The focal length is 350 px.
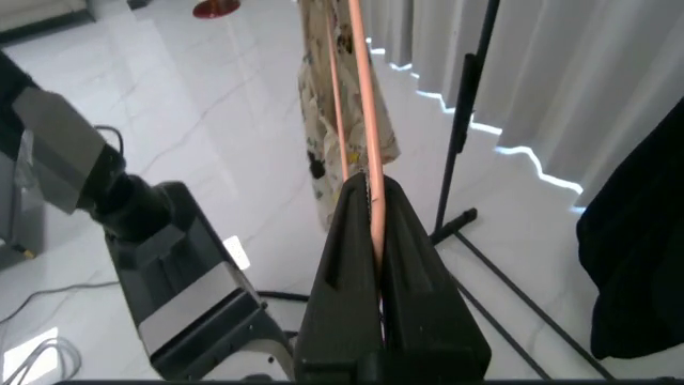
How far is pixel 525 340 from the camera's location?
3.444ft

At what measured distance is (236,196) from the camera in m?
1.51

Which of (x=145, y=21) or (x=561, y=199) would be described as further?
(x=145, y=21)

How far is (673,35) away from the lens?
88.5cm

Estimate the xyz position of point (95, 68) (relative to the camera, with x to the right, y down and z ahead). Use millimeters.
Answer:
(-1690, -847, 2336)

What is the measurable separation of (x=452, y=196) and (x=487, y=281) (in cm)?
37.5

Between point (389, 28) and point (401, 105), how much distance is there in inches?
19.04

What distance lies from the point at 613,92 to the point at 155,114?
2.10 metres

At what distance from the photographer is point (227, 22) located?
2.58 metres

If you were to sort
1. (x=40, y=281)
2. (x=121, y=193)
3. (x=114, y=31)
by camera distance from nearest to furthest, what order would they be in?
(x=121, y=193) → (x=40, y=281) → (x=114, y=31)

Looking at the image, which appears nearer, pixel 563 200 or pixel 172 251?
pixel 172 251

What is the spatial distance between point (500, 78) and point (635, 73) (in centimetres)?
48.0

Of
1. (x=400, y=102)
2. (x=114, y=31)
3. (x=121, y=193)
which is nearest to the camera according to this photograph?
(x=121, y=193)

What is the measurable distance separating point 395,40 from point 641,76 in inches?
46.73

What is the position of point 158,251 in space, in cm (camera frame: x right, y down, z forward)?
(-26.9, 8.9, 50.4)

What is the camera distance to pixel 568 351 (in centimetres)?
101.4

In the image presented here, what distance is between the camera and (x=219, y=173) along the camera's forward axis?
1601 millimetres

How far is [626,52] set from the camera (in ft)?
3.24

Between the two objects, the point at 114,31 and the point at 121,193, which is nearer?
the point at 121,193

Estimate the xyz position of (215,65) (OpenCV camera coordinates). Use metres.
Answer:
(-0.811, -0.817, 2.214)

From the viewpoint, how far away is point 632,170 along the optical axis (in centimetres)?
65.7

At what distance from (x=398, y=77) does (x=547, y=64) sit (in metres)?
0.85

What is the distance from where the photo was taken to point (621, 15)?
3.131 feet
